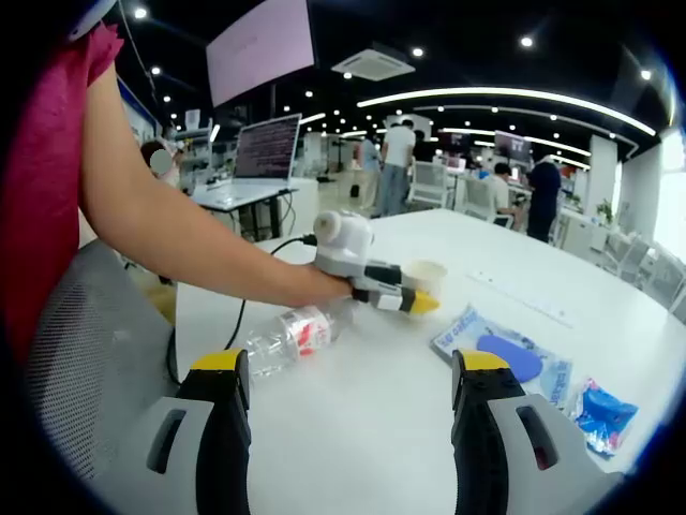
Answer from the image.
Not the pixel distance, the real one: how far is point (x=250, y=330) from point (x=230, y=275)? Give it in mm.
About 131 mm.
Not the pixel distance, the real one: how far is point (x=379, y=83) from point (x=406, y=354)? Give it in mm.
About 4877 mm.
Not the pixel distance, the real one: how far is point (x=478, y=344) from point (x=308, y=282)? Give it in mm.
About 248 mm.
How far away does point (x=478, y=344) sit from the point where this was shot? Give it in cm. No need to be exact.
About 26 cm.
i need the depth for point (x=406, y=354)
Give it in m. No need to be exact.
About 0.27 m.
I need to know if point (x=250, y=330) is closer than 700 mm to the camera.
Yep.
